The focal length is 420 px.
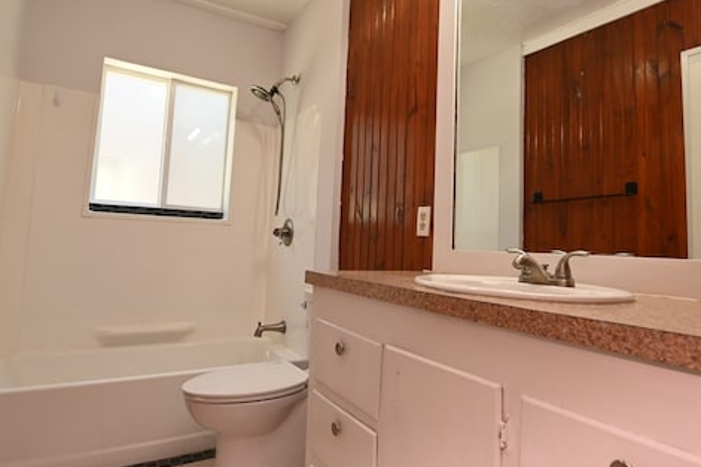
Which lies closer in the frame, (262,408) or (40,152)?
(262,408)

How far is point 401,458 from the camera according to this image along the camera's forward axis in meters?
0.89

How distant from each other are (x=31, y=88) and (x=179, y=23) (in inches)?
37.0

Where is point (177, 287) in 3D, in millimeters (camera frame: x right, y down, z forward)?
(-1078, 333, 2646)

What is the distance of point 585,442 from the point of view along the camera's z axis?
568mm

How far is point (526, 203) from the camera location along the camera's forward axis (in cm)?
135

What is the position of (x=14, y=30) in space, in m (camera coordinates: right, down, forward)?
(-1.64, -0.99, 2.01)

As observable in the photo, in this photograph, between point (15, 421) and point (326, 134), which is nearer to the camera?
point (15, 421)

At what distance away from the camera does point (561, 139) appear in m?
1.28

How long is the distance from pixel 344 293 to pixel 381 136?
996mm

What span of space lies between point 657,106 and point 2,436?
2.55m

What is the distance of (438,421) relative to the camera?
80cm

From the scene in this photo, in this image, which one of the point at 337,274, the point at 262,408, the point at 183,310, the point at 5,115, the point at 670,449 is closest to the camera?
the point at 670,449

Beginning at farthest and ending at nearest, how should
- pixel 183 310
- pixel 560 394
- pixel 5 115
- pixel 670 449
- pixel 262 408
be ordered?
pixel 183 310 → pixel 5 115 → pixel 262 408 → pixel 560 394 → pixel 670 449

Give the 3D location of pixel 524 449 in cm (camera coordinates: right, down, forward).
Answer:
(27, 33, 65)

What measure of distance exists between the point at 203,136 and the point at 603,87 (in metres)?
2.42

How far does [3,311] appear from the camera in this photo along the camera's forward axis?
2.21 meters

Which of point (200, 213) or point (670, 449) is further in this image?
point (200, 213)

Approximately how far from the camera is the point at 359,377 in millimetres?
1038

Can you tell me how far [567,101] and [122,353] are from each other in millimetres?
2510

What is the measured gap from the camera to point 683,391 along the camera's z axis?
0.49m

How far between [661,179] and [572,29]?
56cm

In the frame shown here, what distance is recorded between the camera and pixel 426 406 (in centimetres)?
83
